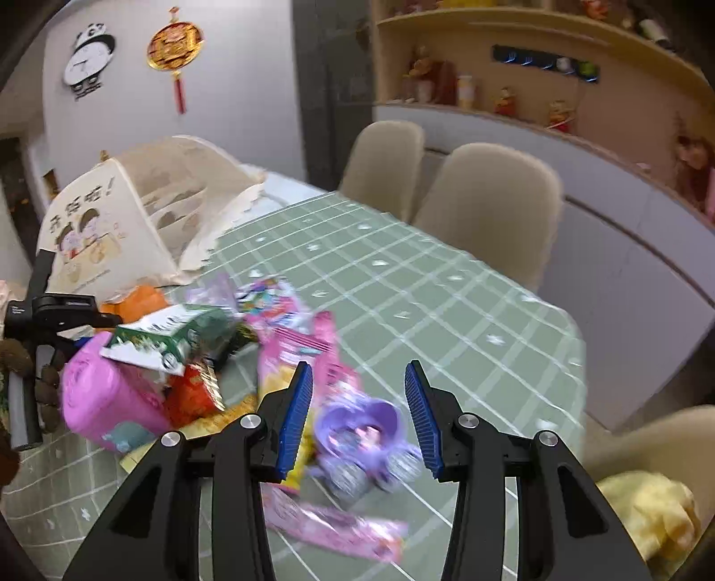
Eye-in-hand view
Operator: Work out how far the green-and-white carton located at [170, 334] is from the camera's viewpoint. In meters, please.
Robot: It's roughly 0.161 m from the lens.
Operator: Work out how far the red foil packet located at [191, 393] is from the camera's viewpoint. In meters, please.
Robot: It's roughly 0.189 m from the lens.
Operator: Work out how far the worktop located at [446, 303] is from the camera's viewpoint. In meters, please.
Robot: It's roughly 0.316 m from the lens.
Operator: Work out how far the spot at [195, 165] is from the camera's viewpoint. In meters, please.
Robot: It's roughly 0.533 m from the lens.
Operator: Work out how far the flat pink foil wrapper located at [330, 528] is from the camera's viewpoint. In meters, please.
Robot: It's roughly 0.145 m from the lens.
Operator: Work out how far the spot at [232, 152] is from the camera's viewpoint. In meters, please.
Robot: It's roughly 1.600 m from the lens.
